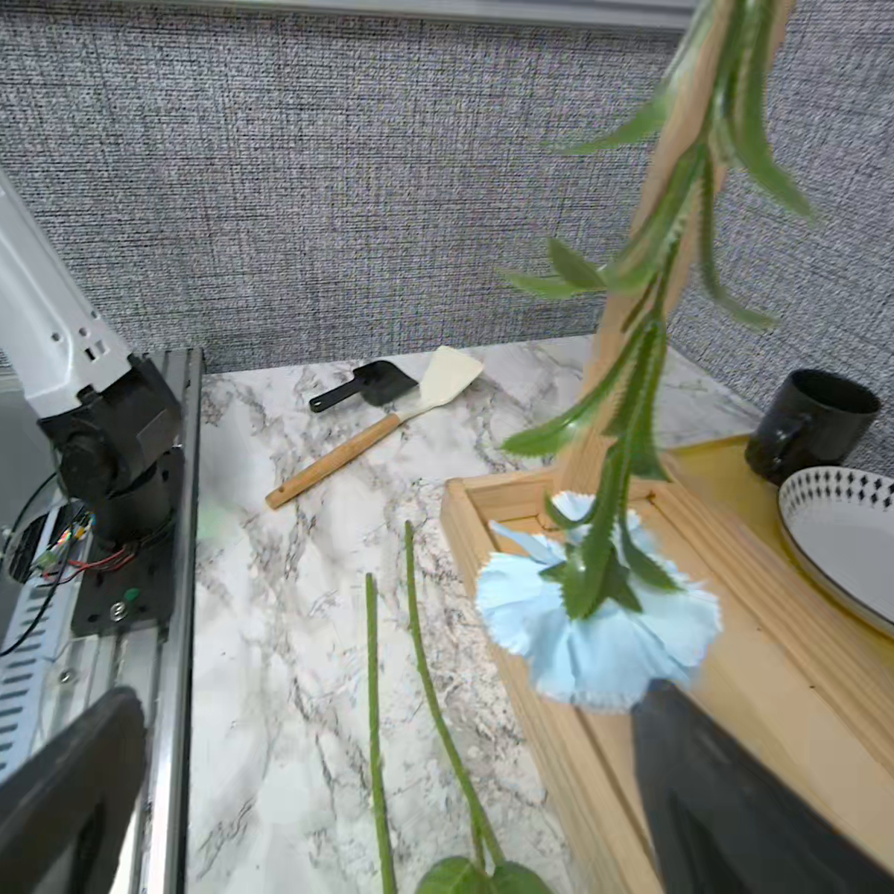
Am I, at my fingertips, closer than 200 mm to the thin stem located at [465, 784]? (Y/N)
N

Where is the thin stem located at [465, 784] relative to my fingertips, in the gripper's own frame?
49 mm to the right, 238 mm down and 129 mm forward

